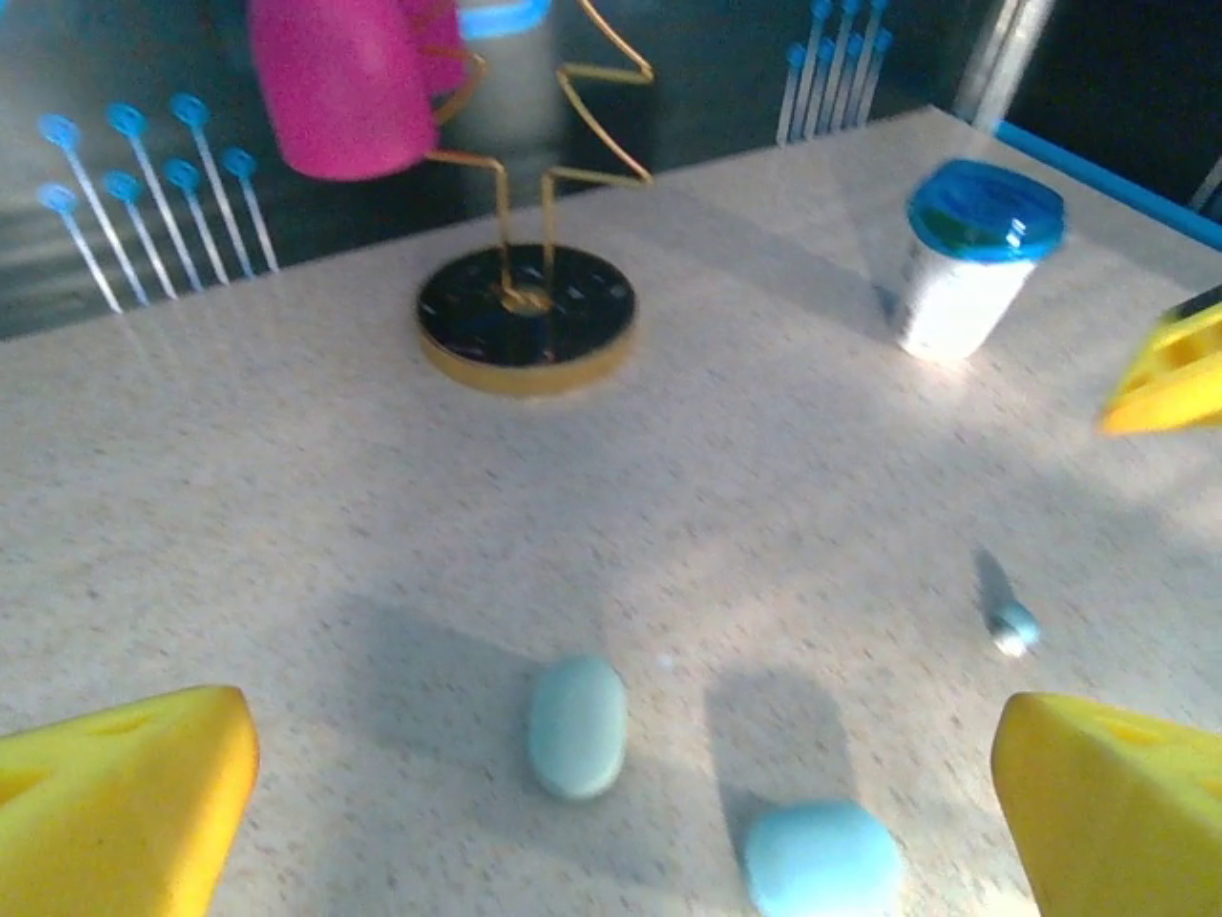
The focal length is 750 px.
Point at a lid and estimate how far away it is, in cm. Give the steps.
Position in the image: (978, 211)
Edge pixels: (913, 196), (1063, 233)
Apparent span = √((1063 - 913)² + (233 - 196)²) = 154 px
Physical span ≈ 9.4 cm
Distance from the camera = focal length · physical span / apparent span = 750 · 9.4 / 154 = 45.8 cm
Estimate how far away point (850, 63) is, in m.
0.73
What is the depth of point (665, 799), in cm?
31.9
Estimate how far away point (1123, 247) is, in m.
0.65
